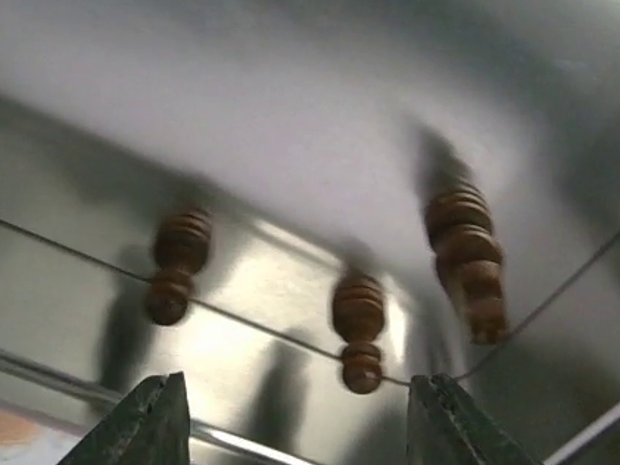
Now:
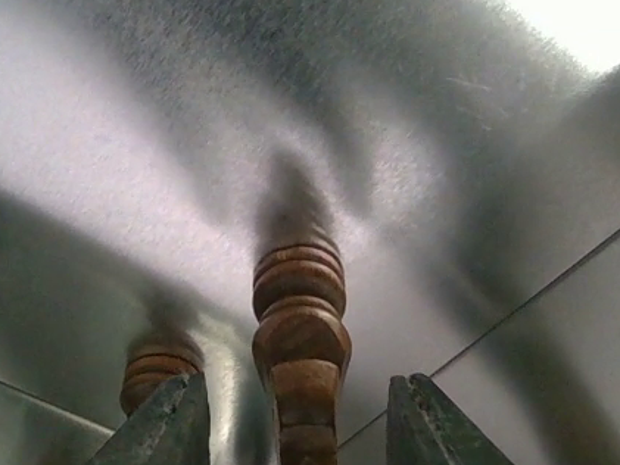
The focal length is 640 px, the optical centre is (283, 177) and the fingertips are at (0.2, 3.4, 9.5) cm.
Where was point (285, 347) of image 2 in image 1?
[459, 256]
